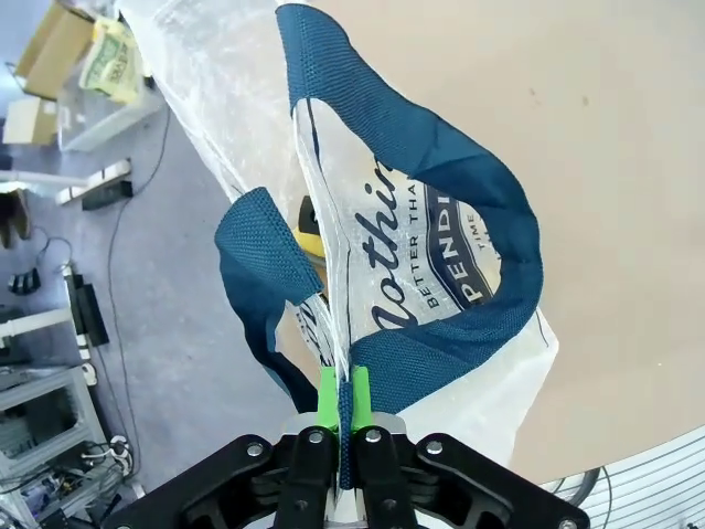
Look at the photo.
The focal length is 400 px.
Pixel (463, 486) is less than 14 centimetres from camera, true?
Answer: yes
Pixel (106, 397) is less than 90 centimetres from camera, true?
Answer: no
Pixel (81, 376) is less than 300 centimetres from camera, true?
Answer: yes
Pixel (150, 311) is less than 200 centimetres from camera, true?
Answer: yes
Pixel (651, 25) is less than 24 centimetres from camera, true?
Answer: no
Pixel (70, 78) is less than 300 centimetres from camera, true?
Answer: yes
